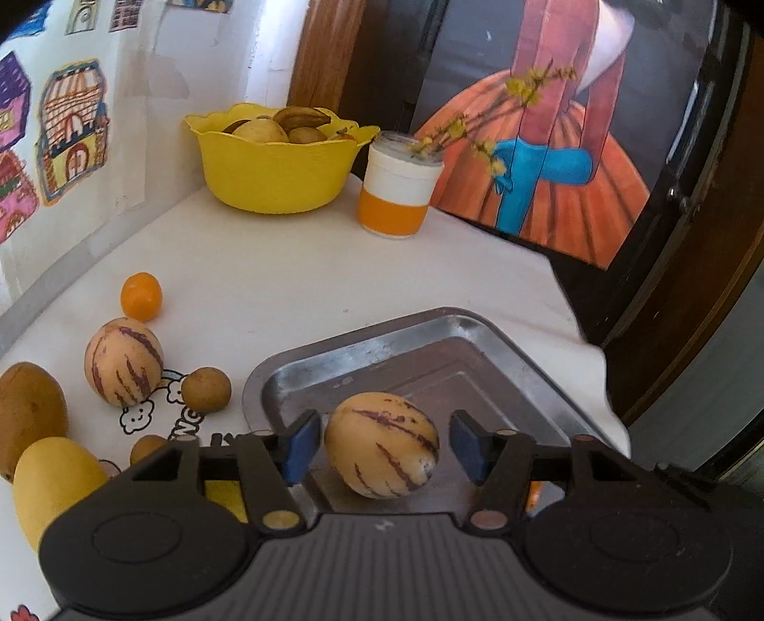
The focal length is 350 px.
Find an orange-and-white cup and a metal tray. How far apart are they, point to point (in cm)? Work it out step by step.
Orange-and-white cup: pixel (399, 191), depth ≈ 34.6 cm
Metal tray: pixel (430, 335), depth ≈ 26.9 cm
Gap in the image plane ≈ 14.7 cm
Depth gap = 34.6 - 26.9 = 7.7 cm
Straight-line distance = √(gap in the image plane² + depth gap²) = √(14.7² + 7.7²) = 16.6 cm
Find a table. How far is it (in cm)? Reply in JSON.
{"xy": [296, 287], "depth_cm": 28.2}
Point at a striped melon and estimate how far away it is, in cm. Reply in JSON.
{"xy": [381, 445], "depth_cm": 12.0}
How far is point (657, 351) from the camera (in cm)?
68.7
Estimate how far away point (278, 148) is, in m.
0.27
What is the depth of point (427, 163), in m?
0.33
